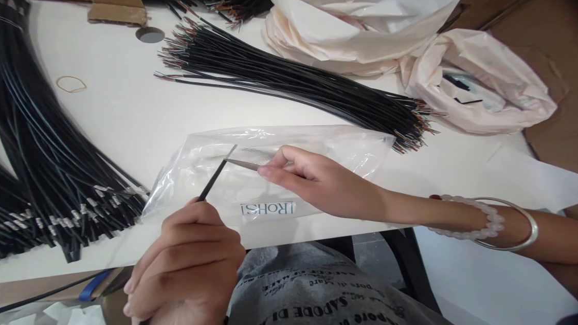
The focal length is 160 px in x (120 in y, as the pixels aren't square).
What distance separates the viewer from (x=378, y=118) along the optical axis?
0.33 m

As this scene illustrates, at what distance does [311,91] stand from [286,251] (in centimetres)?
43.0

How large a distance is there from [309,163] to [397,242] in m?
0.45

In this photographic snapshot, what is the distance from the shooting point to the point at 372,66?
0.36 meters

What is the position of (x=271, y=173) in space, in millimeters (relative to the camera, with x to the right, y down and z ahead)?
(-16, 13, 144)

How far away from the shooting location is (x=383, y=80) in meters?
0.39

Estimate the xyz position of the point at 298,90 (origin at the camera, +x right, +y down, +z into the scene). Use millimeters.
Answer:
(17, -177, 308)

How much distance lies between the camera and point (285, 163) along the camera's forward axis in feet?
0.53

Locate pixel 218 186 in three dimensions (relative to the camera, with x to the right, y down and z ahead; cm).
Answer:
(-11.2, 4.9, 24.6)

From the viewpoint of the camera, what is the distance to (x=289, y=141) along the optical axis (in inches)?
7.51

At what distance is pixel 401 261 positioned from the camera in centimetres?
41.7

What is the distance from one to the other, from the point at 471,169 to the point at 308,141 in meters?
0.40

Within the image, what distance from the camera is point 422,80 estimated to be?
13.58 inches

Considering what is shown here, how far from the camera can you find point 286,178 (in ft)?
0.46

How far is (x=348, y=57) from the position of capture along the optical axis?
30.0 centimetres

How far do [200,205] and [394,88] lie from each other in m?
0.49
